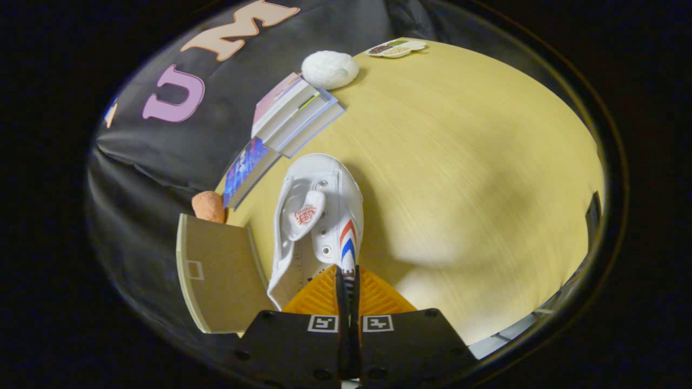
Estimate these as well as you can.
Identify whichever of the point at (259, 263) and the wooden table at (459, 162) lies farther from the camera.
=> the point at (259, 263)
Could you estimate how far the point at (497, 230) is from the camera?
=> 128 mm
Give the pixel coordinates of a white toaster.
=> There isn't a white toaster in this view.
